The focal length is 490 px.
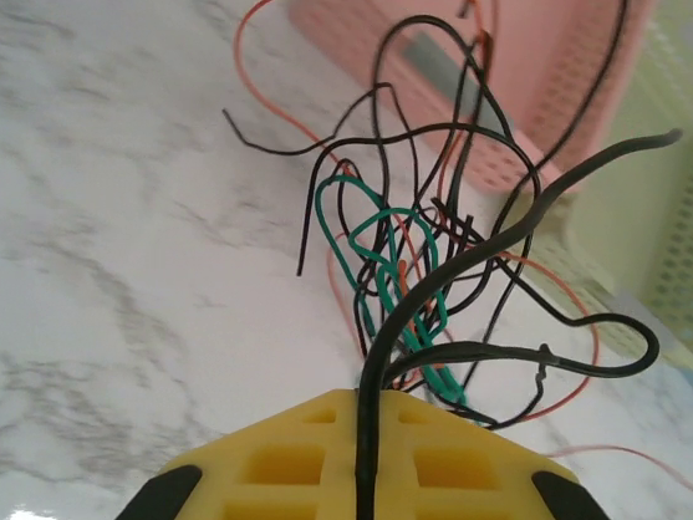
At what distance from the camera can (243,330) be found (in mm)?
285

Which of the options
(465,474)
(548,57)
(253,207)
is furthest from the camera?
(548,57)

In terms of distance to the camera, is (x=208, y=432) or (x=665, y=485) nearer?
(x=208, y=432)

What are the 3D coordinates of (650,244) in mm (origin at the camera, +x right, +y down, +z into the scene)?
(305, -16, 473)

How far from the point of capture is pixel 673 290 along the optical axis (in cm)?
43.5

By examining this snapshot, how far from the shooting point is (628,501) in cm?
44.7

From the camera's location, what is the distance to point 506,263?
376 millimetres

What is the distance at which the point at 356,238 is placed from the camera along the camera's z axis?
31.5 cm

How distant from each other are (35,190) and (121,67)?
79 millimetres

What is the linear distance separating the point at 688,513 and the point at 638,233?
0.306 meters

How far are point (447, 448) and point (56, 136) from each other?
0.254 metres

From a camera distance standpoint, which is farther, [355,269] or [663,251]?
[663,251]

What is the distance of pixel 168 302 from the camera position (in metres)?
0.267

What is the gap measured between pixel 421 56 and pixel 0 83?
0.207 metres

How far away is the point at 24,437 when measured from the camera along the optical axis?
0.766ft

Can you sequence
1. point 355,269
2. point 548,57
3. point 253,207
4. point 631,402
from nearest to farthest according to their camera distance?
point 253,207, point 355,269, point 548,57, point 631,402

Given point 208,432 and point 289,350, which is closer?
point 208,432

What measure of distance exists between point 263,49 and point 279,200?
9.4 cm

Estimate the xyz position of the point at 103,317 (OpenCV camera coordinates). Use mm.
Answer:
(-125, 30, 252)

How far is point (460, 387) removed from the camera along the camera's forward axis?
0.356 m

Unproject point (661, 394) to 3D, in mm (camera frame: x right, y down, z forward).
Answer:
(323, 138, 480)

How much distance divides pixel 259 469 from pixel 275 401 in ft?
0.758

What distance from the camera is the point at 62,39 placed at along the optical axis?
250 millimetres
